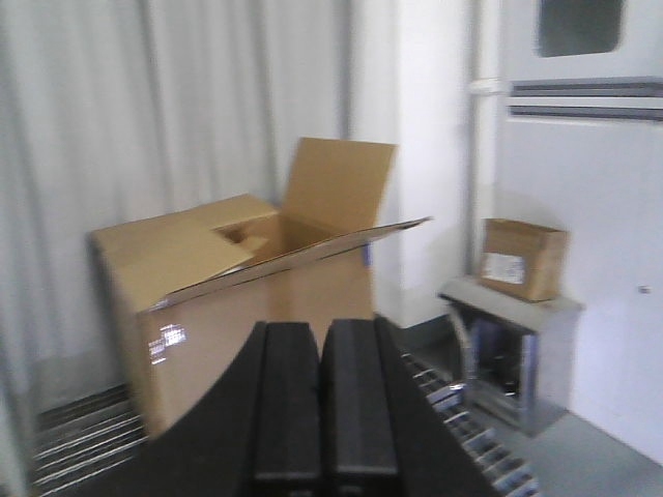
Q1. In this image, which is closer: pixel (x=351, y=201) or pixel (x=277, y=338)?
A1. pixel (x=277, y=338)

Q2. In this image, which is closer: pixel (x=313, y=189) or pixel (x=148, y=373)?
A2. pixel (x=148, y=373)

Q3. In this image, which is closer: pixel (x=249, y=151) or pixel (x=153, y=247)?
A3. pixel (x=153, y=247)

